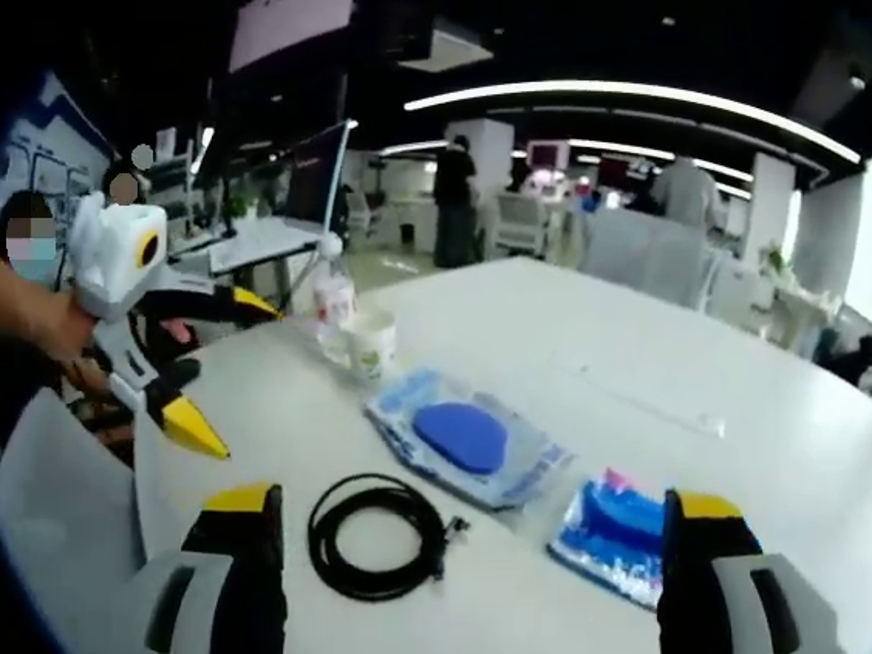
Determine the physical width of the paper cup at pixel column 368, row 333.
2.4 inches.

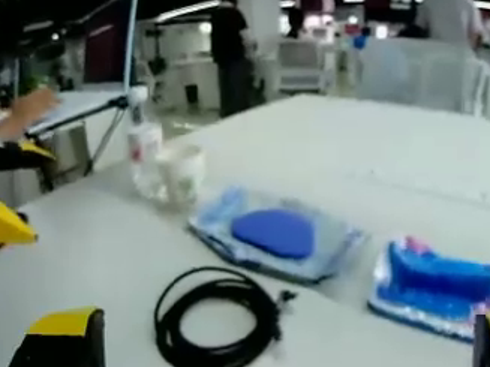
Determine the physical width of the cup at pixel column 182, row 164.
2.3 inches.

